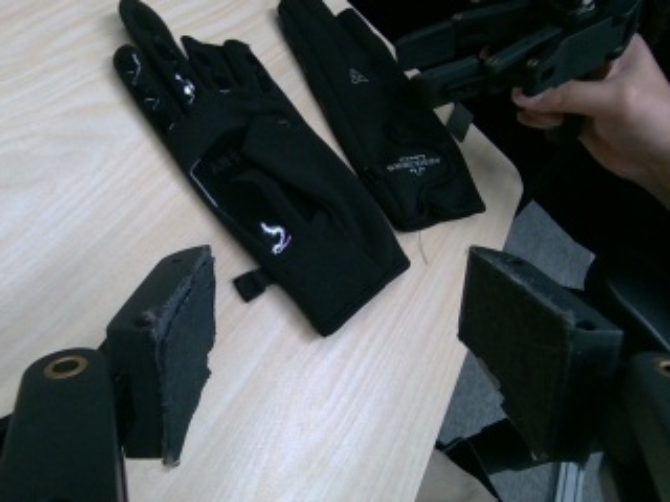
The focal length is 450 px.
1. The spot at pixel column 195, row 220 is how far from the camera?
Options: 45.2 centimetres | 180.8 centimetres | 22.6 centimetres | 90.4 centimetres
22.6 centimetres
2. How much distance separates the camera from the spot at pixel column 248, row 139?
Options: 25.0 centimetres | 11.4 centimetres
25.0 centimetres
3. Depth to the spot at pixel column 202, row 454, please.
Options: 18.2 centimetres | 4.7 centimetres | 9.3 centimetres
18.2 centimetres
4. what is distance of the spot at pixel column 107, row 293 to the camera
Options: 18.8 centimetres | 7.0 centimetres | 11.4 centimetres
18.8 centimetres
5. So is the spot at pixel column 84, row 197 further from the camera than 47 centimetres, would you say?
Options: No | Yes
No
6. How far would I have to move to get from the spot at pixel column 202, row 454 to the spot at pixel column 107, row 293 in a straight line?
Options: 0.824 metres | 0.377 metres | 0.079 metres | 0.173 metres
0.079 metres
